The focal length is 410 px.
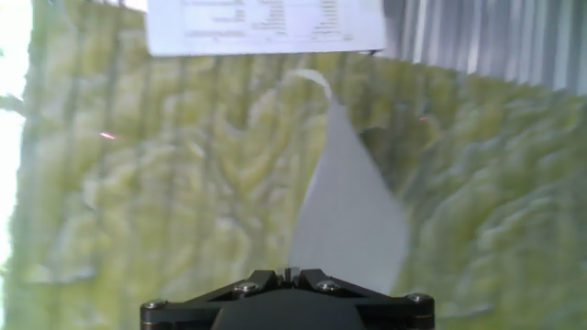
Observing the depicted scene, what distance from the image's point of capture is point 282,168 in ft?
1.731

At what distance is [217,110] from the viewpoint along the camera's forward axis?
0.516 metres

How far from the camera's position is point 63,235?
0.490m

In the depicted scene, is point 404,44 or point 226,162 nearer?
point 226,162

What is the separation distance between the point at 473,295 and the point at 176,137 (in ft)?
1.452

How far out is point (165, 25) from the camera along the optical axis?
1.660ft

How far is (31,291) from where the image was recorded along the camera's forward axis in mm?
485

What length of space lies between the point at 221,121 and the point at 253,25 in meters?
0.128

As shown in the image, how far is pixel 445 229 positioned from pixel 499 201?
0.087 m

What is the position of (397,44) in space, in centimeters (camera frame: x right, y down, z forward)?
(13.6, -15.6, 55.6)

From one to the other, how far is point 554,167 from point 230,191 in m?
0.450

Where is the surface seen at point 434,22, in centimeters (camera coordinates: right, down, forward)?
(18.8, -18.9, 56.6)

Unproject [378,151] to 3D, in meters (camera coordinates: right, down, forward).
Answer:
(0.108, -0.013, 0.547)

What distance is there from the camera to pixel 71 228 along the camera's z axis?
491 mm

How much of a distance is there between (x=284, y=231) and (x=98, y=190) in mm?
230

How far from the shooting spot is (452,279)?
0.558 meters

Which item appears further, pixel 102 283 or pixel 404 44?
pixel 404 44

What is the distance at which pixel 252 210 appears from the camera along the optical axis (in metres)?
0.521

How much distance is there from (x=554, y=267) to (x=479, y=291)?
4.63 inches

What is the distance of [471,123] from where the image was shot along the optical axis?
56.7 centimetres

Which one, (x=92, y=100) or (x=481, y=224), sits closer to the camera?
(x=92, y=100)
